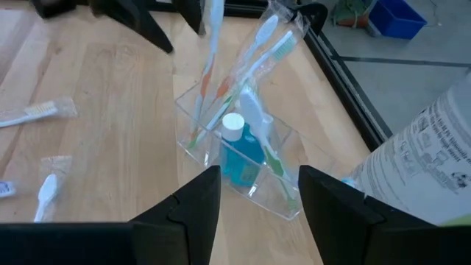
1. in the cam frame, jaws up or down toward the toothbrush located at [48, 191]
Down in the wrist-cam view.
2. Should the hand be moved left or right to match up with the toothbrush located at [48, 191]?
Hmm, left.
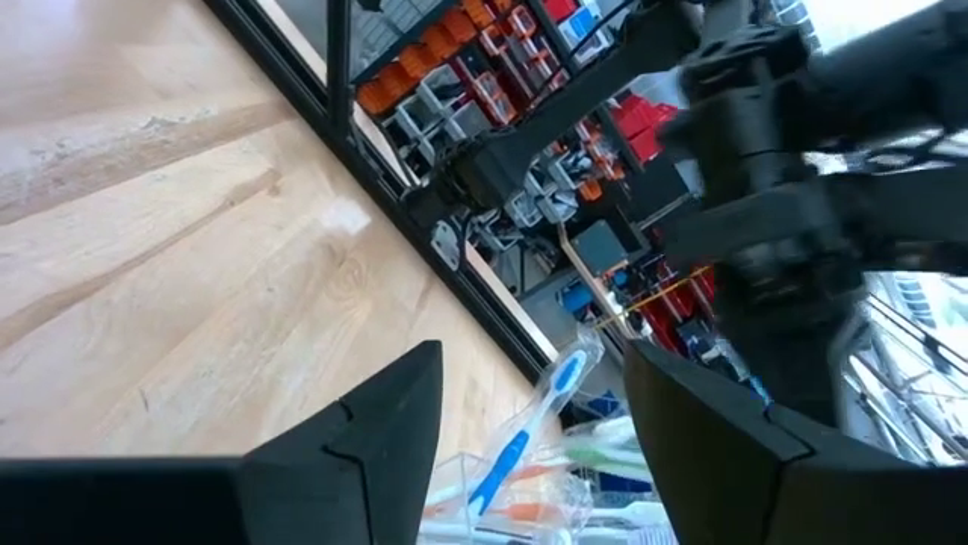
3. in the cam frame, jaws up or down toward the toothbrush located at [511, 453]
Down in the wrist-cam view.
